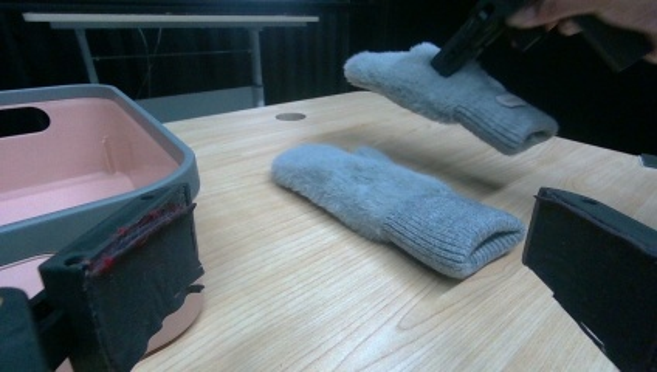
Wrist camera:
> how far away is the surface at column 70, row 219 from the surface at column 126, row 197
Somewhere around 25 mm.
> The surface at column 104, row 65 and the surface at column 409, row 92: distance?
Looks like 1510 mm.
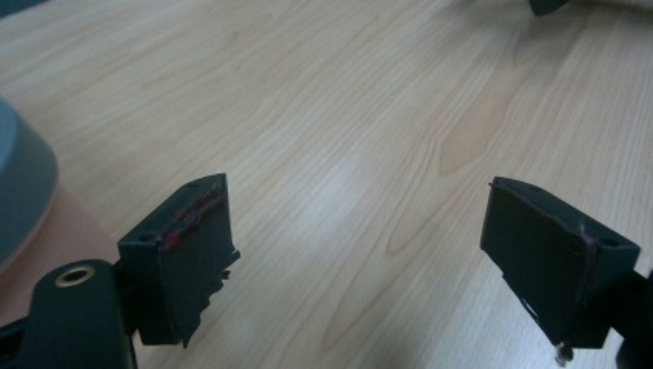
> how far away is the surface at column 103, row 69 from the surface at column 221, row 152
Somewhere around 161 mm.
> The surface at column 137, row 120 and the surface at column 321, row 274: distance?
Looks like 172 mm.
